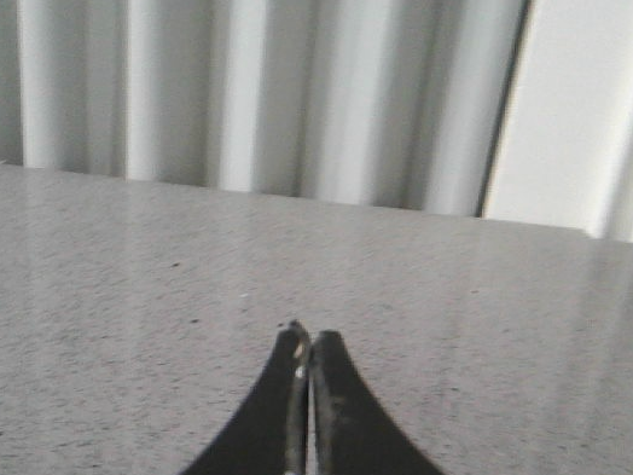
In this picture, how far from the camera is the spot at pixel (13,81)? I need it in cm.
70.1
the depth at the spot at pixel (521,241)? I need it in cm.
64.1
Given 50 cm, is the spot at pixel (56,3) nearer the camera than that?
no
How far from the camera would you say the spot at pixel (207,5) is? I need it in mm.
664
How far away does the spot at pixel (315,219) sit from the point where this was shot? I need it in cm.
63.9
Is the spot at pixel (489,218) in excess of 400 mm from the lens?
yes
